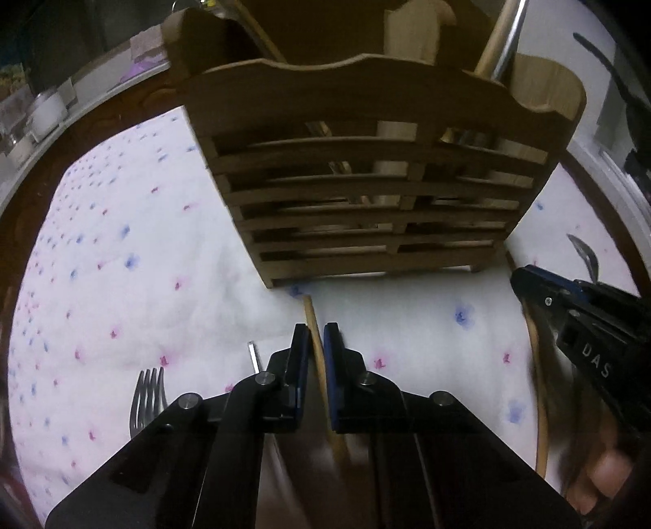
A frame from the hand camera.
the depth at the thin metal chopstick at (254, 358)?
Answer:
120 millimetres
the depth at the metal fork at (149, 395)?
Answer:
106 millimetres
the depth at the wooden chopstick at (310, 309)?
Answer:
131 millimetres
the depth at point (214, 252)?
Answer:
155 millimetres
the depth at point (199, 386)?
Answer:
111 millimetres
